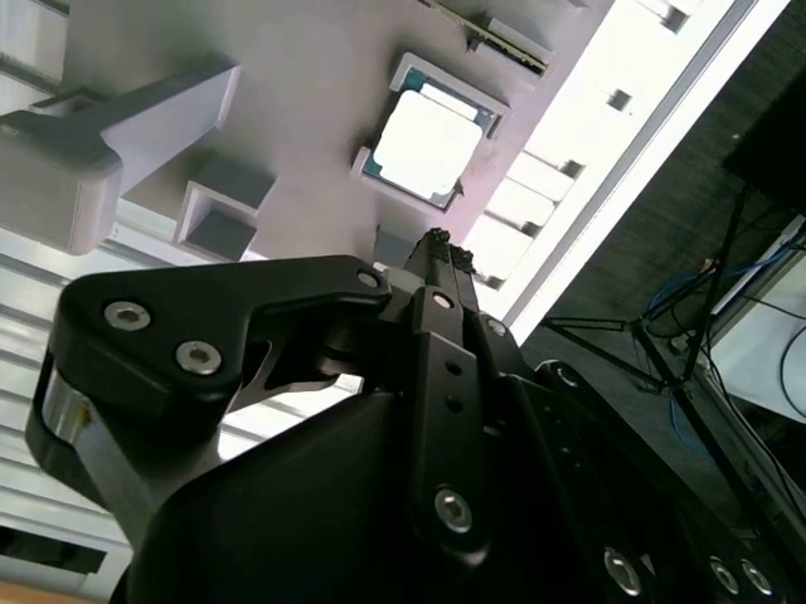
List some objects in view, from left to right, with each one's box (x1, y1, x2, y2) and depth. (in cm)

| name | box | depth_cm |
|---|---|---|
| gray plastic slot holder | [174, 156, 275, 262] | 27.0 |
| black metal stand | [540, 187, 786, 546] | 99.5 |

